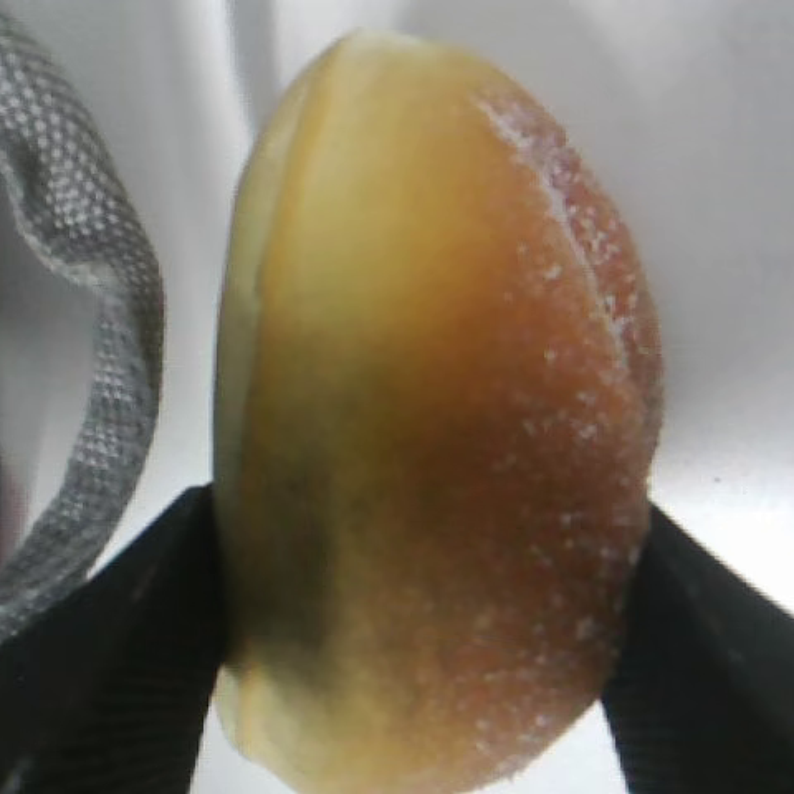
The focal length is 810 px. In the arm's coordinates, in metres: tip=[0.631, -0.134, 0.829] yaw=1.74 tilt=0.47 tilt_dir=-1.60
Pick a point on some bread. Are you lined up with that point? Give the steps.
Bread: pixel (444, 449)
Where the gripper would land: (406, 537)
Offset right in the image ≈ 0.016 m
Offset up in the image ≈ 0.028 m
Image right, in the arm's axes = (cos(yaw), sin(yaw)) = (cos(1.74), sin(1.74)) = (-0.168, 0.986)
Image up, in the arm's axes = (-sin(yaw), cos(yaw)) = (-0.986, -0.168)
Move = offset right × image right + offset up × image up = 0.016 × (-0.168, 0.986) + 0.028 × (-0.986, -0.168) = (-0.030, 0.011) m
Target = tip + move = (0.631, -0.134) + (-0.030, 0.011) = (0.601, -0.123) m
Distance to move = √((-0.030)² + 0.011²) = 0.032 m
Lined up (within 0.02 m)? 0.032 ≥ 0.02, so no
